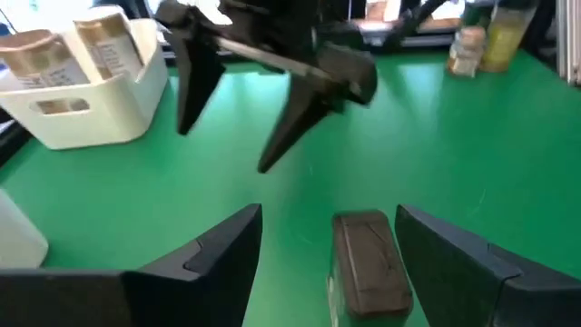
how far is it the dark blocky spice tin located at x=369, y=264 to the surface at x=200, y=121
Measure in centimeters.
=> approx. 30.3 cm
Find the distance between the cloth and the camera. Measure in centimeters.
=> no cloth in this image
